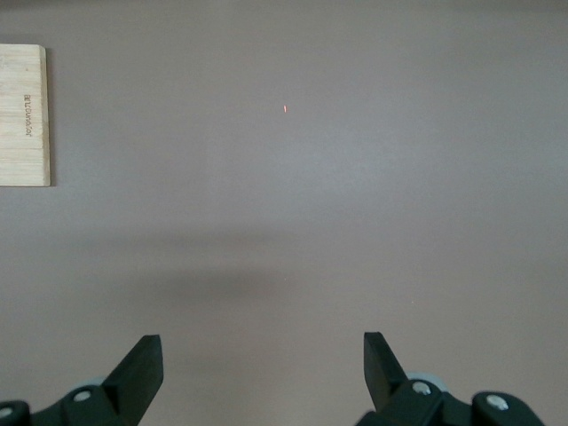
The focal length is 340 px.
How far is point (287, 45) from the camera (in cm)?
58.9
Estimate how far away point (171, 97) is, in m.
0.596
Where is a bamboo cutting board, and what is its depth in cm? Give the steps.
Location: (24, 132)
Edges: (24, 45), (24, 185)
Span in the image = 185 - 45 = 140 px
Actual span ≈ 23.7 cm
Depth = focal length · actual span / span in the image = 340 · 23.7 / 140 = 57.6 cm
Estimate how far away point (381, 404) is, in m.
0.124
